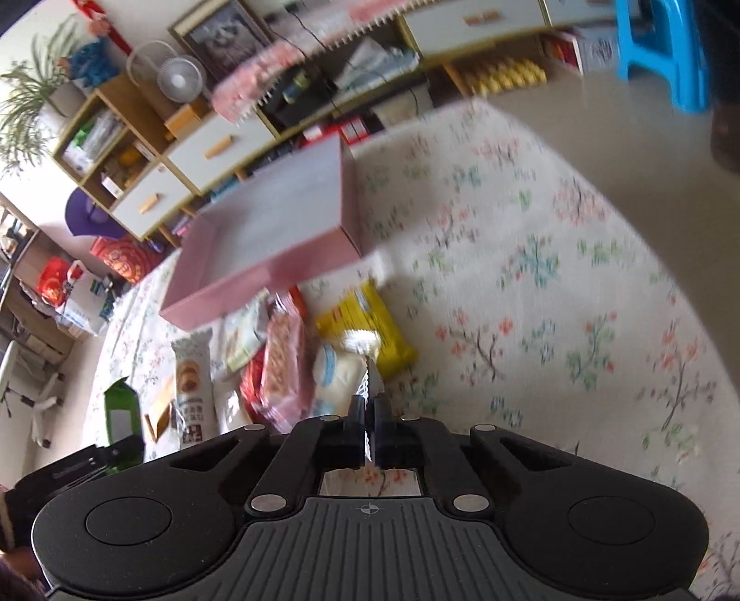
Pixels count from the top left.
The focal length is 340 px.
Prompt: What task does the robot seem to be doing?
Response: Picking up packaged snacks

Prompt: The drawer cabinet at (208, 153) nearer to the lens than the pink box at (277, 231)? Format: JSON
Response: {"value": false}

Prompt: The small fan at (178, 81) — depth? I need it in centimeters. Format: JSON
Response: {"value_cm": 84.4}

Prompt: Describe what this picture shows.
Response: A black gripper reaches over a table with a floral cloth, where a pile of packaged snacks lies near an open pink box, with low cabinets and a blue stool in the background.

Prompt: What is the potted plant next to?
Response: A wooden shelf unit

